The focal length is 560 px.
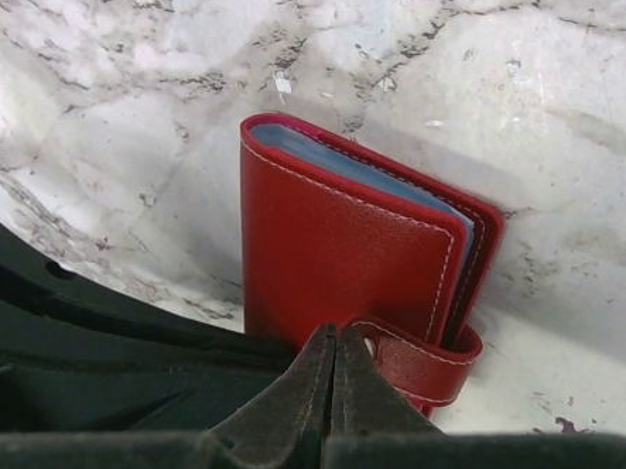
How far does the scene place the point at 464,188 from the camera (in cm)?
14.2

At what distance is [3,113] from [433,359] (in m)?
0.238

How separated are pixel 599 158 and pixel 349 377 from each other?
7.3 cm

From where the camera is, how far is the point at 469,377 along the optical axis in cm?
16.9

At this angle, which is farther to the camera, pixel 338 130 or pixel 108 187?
pixel 108 187

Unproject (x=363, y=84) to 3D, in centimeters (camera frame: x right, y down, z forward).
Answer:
(1.4, -3.9, 14.7)

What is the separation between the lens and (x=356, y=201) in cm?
13.8

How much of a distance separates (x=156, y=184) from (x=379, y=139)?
10.9 centimetres

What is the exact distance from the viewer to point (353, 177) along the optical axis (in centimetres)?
14.5

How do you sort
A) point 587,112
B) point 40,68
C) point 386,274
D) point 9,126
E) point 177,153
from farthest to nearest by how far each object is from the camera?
point 9,126 > point 40,68 > point 177,153 > point 386,274 > point 587,112

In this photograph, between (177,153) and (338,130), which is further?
(177,153)

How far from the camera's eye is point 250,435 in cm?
7.7

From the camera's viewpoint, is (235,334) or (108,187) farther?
(108,187)

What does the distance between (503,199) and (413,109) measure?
32 mm

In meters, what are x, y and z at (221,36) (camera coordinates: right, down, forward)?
(-0.027, -0.059, 0.170)

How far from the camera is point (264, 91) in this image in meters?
0.169

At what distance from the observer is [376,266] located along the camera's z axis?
145 millimetres

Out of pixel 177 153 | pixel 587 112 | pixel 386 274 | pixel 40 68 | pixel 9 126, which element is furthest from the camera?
pixel 9 126

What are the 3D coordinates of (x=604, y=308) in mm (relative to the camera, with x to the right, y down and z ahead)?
(73, 18, 131)

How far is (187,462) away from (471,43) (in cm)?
11.5

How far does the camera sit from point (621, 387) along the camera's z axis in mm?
137

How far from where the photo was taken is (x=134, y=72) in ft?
0.664

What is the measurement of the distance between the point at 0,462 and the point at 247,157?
0.416ft
